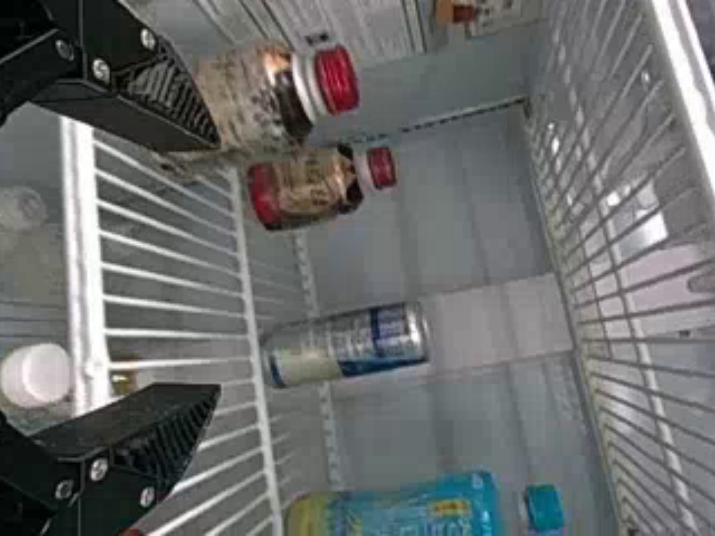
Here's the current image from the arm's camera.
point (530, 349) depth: 49.6 centimetres
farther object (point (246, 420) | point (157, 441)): Point (246, 420)
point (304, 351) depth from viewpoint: 38.4 centimetres
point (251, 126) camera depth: 27.9 centimetres
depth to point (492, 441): 51.2 centimetres
